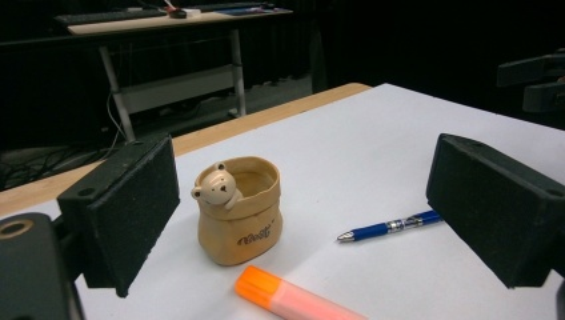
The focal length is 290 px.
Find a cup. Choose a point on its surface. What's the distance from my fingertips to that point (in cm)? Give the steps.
Where the fingertips would meet: pixel (308, 165), depth ~ 11.2 cm
Cup: pixel (241, 211), depth ~ 24.6 cm
Ahead = object depth - fingertip depth = 24.6 - 11.2 = 13.4 cm
Right of the fingertips ~ -4.4 cm
Down from the fingertips ~ 4.1 cm
Distance = sqrt(ahead**2 + right**2 + down**2) = sqrt(13.4**2 + (-4.4)**2 + 4.1**2) = 14.7 cm
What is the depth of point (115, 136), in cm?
178.0
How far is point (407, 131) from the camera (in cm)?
50.9
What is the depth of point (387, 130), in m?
0.518
